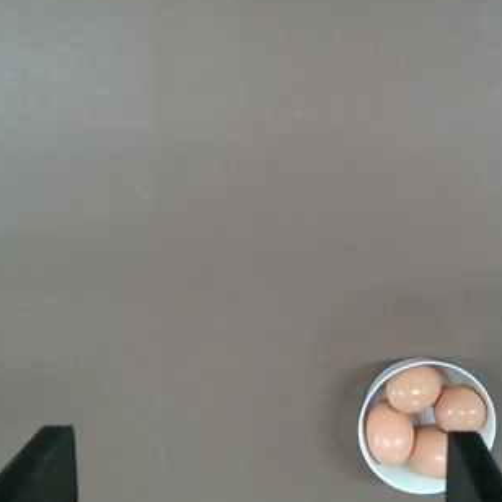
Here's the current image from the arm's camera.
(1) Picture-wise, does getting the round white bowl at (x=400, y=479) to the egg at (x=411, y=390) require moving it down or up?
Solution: Up.
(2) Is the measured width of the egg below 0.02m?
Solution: No.
